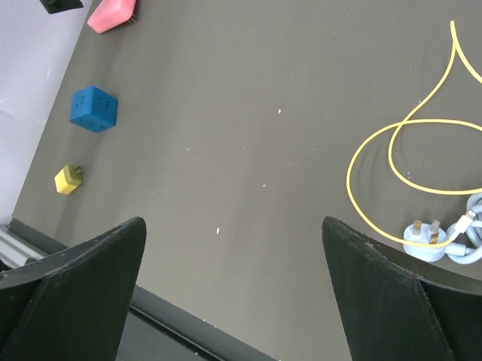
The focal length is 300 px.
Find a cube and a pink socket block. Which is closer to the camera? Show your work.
Cube: pixel (94, 107), depth ≈ 52.8 cm
Pink socket block: pixel (111, 13), depth ≈ 59.6 cm
Depths: 52.8 < 59.6
Closer: cube
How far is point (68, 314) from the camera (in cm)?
8.1
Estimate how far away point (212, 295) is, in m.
0.392
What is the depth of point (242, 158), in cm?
41.8
